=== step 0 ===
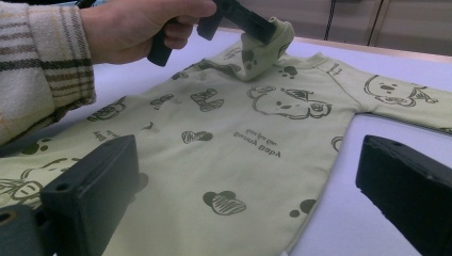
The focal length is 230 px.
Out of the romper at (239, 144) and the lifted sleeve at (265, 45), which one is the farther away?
lifted sleeve
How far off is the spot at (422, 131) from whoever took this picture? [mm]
223
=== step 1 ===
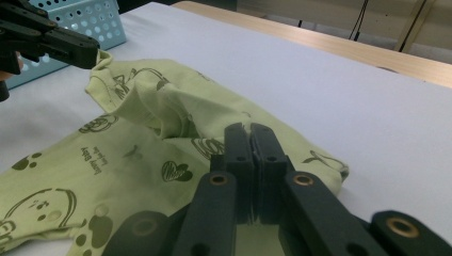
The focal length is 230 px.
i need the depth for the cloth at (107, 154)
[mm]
234
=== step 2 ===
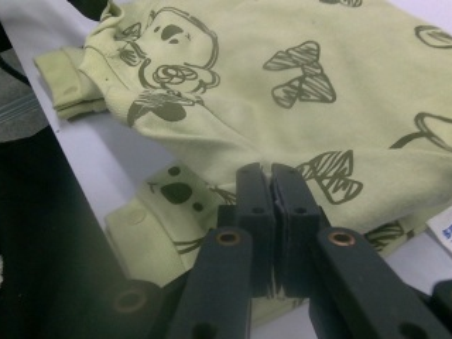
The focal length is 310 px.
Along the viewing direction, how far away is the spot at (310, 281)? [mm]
75
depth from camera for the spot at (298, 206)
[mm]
78
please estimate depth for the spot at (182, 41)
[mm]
191
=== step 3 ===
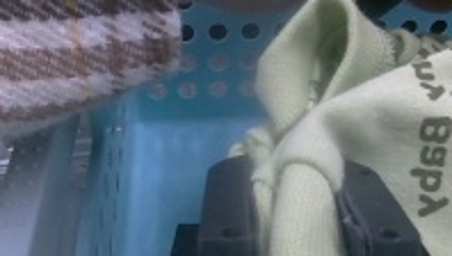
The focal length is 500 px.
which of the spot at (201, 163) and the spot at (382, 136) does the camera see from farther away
spot at (201, 163)
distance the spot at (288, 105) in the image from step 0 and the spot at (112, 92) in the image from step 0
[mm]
241
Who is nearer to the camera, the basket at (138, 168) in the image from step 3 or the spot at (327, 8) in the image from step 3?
spot at (327, 8) in the image from step 3
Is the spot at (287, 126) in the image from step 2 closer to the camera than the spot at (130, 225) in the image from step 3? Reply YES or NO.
YES.
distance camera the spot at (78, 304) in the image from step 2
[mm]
218
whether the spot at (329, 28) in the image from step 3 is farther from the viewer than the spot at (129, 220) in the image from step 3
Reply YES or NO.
NO.
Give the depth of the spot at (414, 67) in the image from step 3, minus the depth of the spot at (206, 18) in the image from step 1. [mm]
-371
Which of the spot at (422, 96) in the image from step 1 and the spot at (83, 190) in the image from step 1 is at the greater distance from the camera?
spot at (422, 96) in the image from step 1
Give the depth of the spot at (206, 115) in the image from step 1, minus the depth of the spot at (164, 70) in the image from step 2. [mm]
-62
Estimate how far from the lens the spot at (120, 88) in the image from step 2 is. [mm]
160
